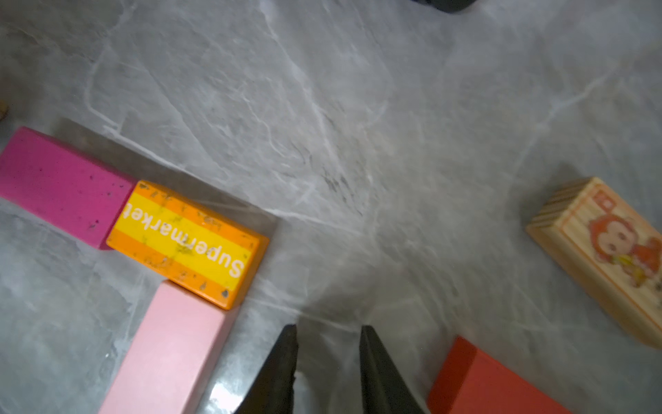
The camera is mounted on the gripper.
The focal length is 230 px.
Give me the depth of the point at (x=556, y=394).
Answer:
95 mm
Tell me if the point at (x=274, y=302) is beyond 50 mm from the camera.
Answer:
Yes
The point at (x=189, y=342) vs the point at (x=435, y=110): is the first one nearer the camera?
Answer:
Yes
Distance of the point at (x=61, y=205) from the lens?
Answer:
96 mm
